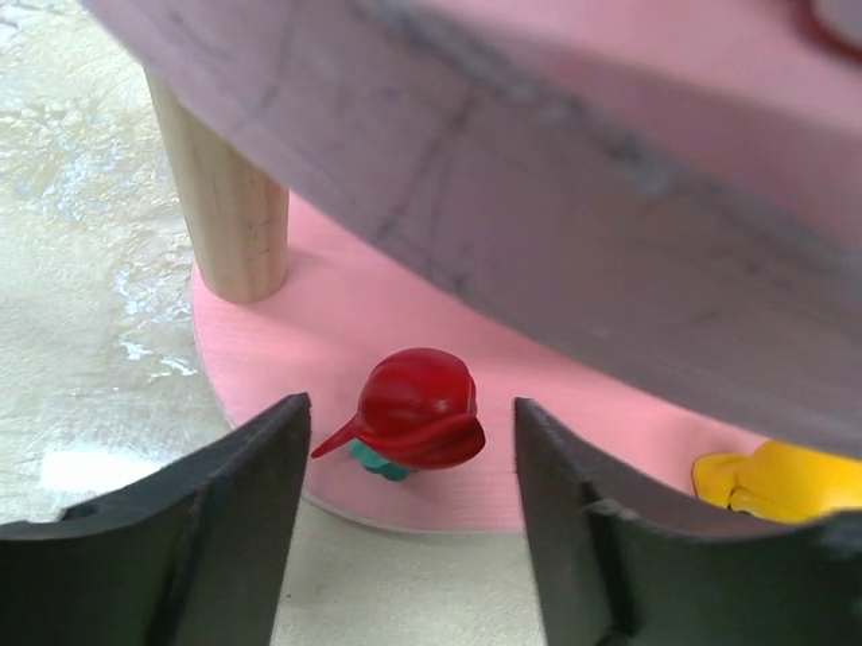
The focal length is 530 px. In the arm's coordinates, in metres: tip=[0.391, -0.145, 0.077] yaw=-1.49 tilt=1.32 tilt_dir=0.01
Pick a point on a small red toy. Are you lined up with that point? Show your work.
Small red toy: pixel (414, 417)
Where the gripper would land if lowered straight down: (410, 414)
Gap right in the image ≈ -0.001 m
Gap up in the image ≈ -0.006 m
Image right, in the arm's axes = (cos(yaw), sin(yaw)) = (cos(-1.49), sin(-1.49)) = (0.081, -0.997)
Image up, in the arm's axes = (-sin(yaw), cos(yaw)) = (0.997, 0.081)
Move = gap right · image right + gap up · image up = -0.001 · (0.081, -0.997) + (-0.006) · (0.997, 0.081) = (-0.006, 0.001) m
Target = tip + move = (0.391, -0.145) + (-0.006, 0.001) = (0.385, -0.144) m
Distance to move = √((-0.006)² + 0.001²) = 0.006 m
Lined up (within 0.02 m)? 0.006 < 0.02, so yes
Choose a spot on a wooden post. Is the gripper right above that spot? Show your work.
Wooden post: pixel (235, 207)
Where the gripper would land if lowered straight down: (410, 414)
Gap right in the image ≈ -0.052 m
Gap up in the image ≈ 0.041 m
Image right, in the arm's axes = (cos(yaw), sin(yaw)) = (cos(-1.49), sin(-1.49)) = (0.081, -0.997)
Image up, in the arm's axes = (-sin(yaw), cos(yaw)) = (0.997, 0.081)
Move = gap right · image right + gap up · image up = -0.052 · (0.081, -0.997) + 0.041 · (0.997, 0.081) = (0.037, 0.055) m
Target = tip + move = (0.391, -0.145) + (0.037, 0.055) = (0.428, -0.090) m
Distance to move = √(0.037² + 0.055²) = 0.066 m
Lined up (within 0.02 m)? 0.066 ≥ 0.02, so no
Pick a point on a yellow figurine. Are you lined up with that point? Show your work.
Yellow figurine: pixel (785, 483)
Where the gripper would land if lowered straight down: (410, 414)
Gap right in the image ≈ 0.120 m
Gap up in the image ≈ -0.016 m
Image right, in the arm's axes = (cos(yaw), sin(yaw)) = (cos(-1.49), sin(-1.49)) = (0.081, -0.997)
Image up, in the arm's axes = (-sin(yaw), cos(yaw)) = (0.997, 0.081)
Move = gap right · image right + gap up · image up = 0.120 · (0.081, -0.997) + (-0.016) · (0.997, 0.081) = (-0.006, -0.121) m
Target = tip + move = (0.391, -0.145) + (-0.006, -0.121) = (0.385, -0.266) m
Distance to move = √((-0.006)² + (-0.121)²) = 0.121 m
Lined up (within 0.02 m)? 0.121 ≥ 0.02, so no
